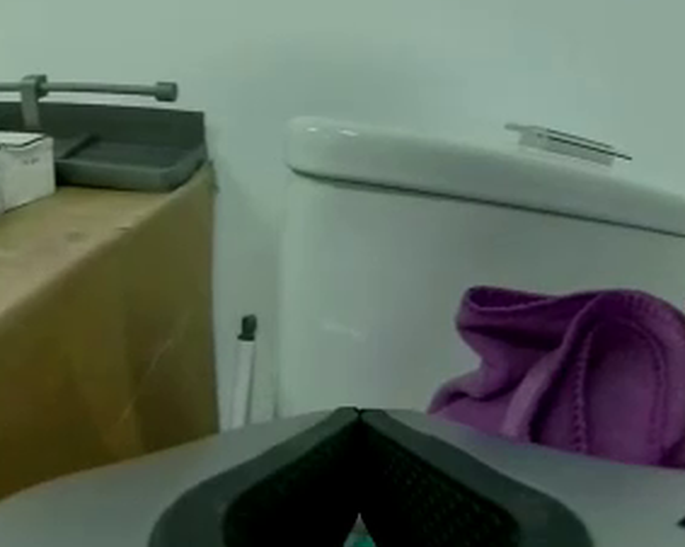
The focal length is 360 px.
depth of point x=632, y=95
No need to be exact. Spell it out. thirty-four centimetres
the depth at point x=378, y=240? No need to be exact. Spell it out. eighteen centimetres
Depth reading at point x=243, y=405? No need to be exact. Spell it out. forty-seven centimetres
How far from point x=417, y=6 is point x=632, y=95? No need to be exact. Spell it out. twenty-nine centimetres
